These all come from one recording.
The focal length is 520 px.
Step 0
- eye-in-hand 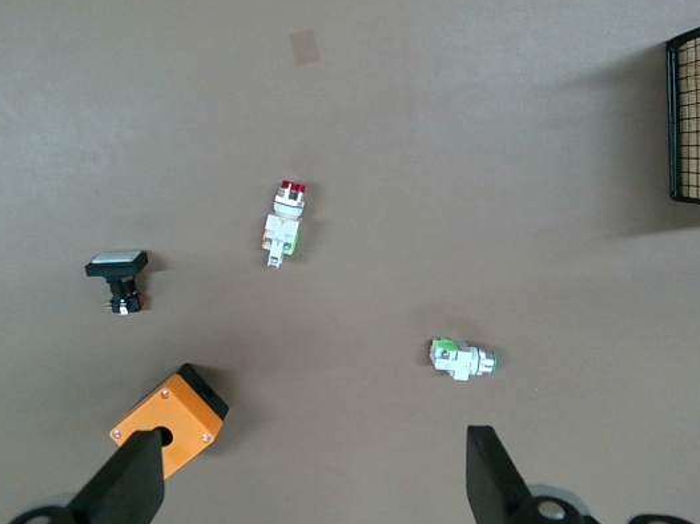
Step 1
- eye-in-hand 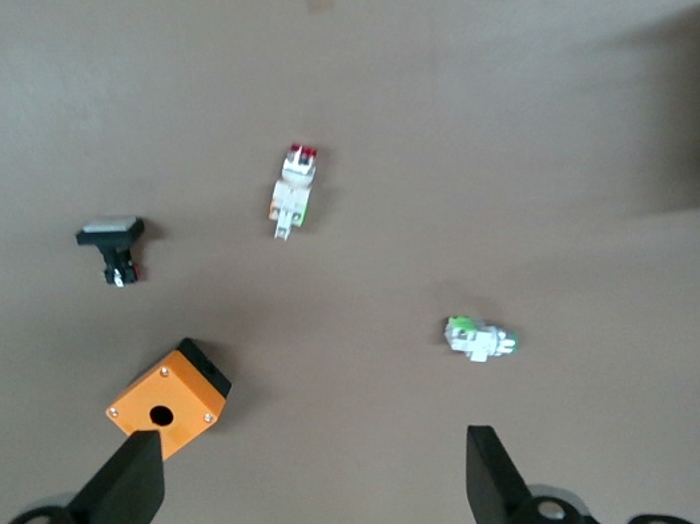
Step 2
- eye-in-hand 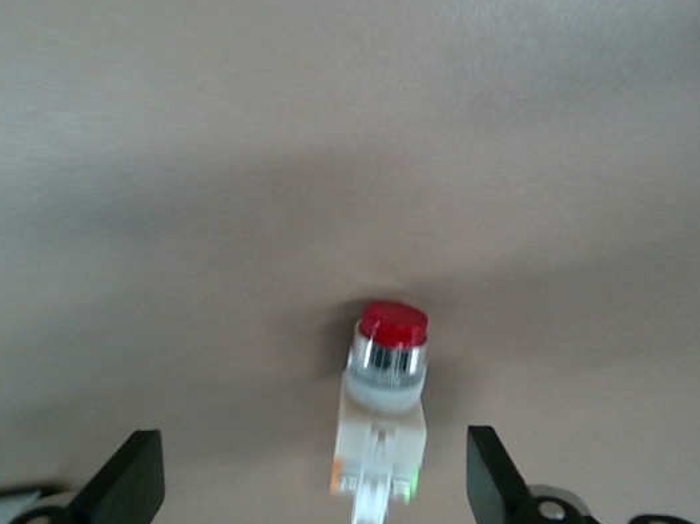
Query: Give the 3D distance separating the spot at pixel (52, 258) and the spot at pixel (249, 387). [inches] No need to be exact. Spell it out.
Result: Four inches
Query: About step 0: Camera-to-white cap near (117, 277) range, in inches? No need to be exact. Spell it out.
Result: Twenty inches
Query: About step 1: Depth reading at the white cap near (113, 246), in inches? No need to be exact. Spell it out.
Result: Eighteen inches
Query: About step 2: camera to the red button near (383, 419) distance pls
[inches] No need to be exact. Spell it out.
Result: Seven inches
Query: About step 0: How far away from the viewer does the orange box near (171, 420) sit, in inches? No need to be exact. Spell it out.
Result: Nineteen inches
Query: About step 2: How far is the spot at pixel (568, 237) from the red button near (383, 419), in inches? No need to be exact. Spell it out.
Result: Four inches
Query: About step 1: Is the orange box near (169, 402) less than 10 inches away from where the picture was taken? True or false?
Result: False
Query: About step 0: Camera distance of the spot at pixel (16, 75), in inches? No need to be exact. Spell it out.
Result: Nineteen inches
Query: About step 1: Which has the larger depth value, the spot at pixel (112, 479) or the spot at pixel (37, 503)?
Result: The spot at pixel (37, 503)
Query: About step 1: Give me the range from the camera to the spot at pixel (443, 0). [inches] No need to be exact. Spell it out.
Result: Seventeen inches
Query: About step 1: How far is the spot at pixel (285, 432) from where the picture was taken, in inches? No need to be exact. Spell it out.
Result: Twenty-two inches
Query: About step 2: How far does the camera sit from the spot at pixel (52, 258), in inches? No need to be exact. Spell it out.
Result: Eight inches
